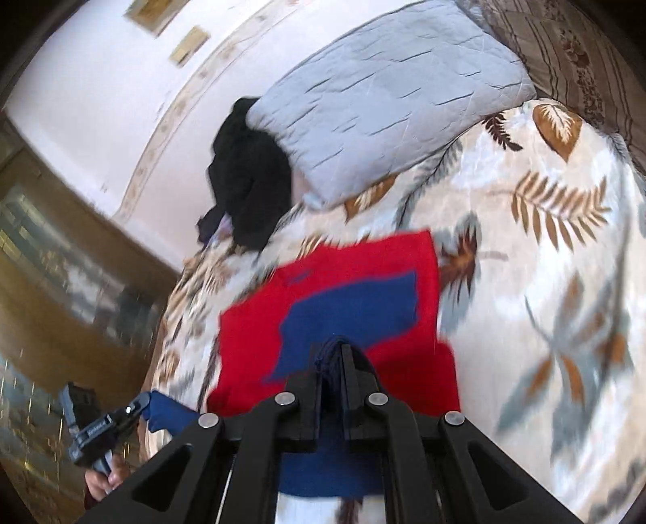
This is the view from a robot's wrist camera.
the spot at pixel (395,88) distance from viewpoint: 336 mm
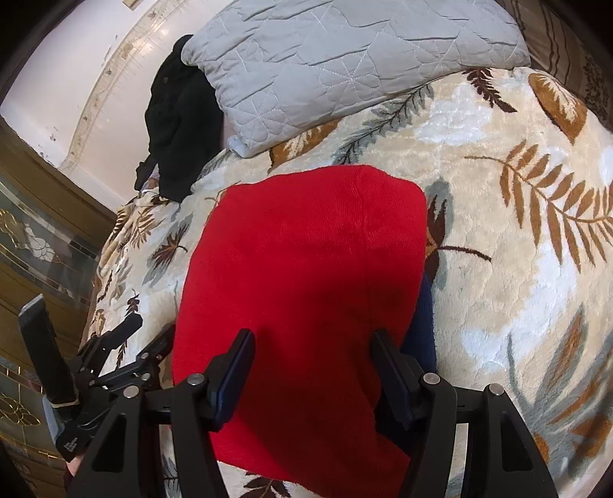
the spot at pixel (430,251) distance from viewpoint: 159 mm
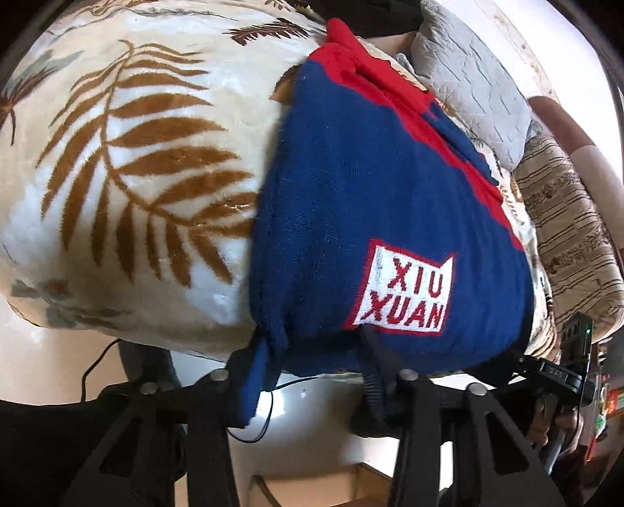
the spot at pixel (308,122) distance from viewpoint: 98 mm
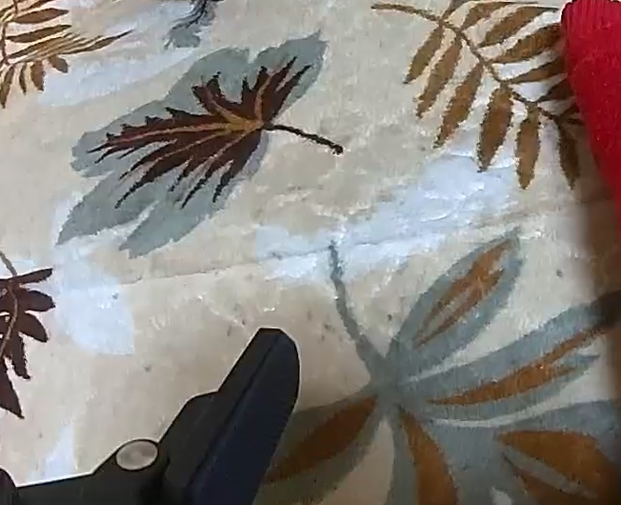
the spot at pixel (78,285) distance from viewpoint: 257 mm
